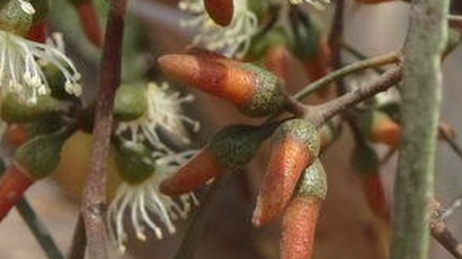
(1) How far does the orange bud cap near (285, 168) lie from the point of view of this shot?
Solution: around 17.4 centimetres
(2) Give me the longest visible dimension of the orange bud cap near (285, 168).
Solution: around 1.4 centimetres
